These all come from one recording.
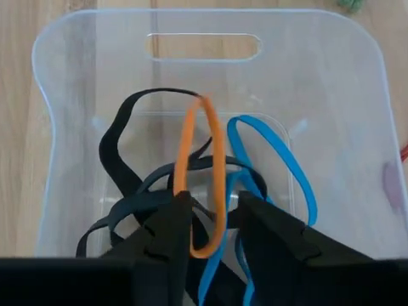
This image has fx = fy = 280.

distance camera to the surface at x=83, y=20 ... 0.204 m
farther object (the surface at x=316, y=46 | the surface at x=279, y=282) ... the surface at x=316, y=46
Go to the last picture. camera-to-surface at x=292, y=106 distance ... 0.192 m
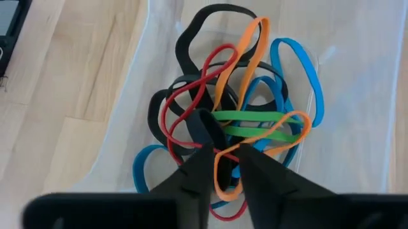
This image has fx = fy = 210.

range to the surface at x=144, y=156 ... 0.165 m
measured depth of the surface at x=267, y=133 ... 0.133 m
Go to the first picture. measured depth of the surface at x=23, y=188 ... 0.169 m
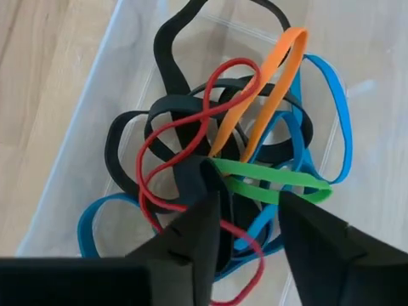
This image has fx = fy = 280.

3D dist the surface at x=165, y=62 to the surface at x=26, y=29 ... 0.082 m
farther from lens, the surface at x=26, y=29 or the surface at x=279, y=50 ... the surface at x=26, y=29
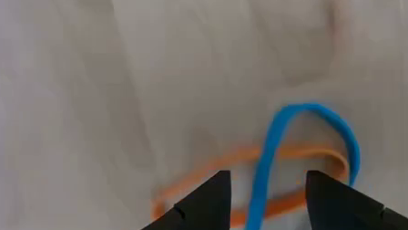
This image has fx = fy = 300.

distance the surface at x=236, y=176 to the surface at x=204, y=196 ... 0.040 m
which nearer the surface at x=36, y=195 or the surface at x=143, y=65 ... the surface at x=143, y=65
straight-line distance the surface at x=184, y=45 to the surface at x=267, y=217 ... 0.077 m
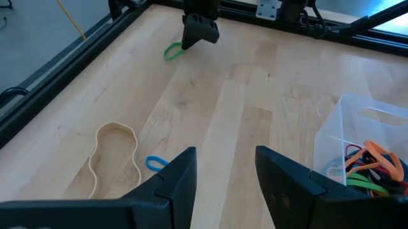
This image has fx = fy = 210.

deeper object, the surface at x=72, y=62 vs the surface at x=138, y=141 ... the surface at x=72, y=62
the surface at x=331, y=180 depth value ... 0.067 m
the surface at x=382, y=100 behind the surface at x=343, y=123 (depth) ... 0.069 m
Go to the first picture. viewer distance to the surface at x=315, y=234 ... 0.071 m
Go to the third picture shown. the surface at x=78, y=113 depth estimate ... 0.160 m
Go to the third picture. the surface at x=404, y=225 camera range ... 0.169 m
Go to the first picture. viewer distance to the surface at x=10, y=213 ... 0.164 m
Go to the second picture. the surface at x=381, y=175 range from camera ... 0.148 m
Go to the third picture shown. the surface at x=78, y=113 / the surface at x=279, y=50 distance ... 0.114 m
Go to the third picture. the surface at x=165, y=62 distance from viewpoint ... 0.155 m
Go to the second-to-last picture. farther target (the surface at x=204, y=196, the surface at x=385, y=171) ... the surface at x=385, y=171
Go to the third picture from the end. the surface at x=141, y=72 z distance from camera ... 0.164 m
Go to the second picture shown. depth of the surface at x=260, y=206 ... 0.075 m
